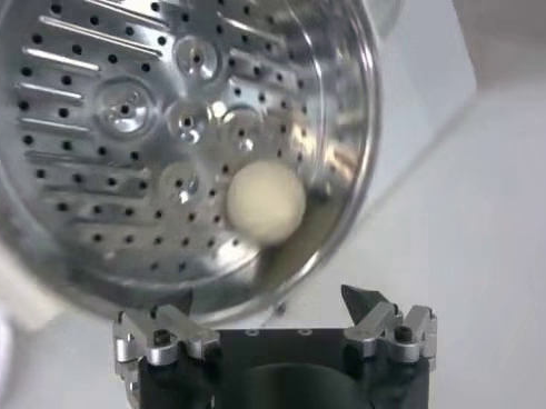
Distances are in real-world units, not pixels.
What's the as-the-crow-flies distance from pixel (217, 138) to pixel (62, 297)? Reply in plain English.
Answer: Straight-line distance, pixel (217, 138) to pixel (62, 297): 6.9 in.
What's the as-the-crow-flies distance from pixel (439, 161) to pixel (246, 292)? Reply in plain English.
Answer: As the crow flies, pixel (439, 161) to pixel (246, 292) is 17.4 in.
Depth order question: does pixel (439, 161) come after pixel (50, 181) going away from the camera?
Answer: Yes
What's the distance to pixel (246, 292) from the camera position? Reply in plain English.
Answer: In camera coordinates, pixel (246, 292) has a depth of 12.0 in.
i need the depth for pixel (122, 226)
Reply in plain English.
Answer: The camera sees pixel (122, 226) at a depth of 11.8 in.
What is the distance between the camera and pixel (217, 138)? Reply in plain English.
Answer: Relative to the camera, pixel (217, 138) sits at a depth of 12.8 in.
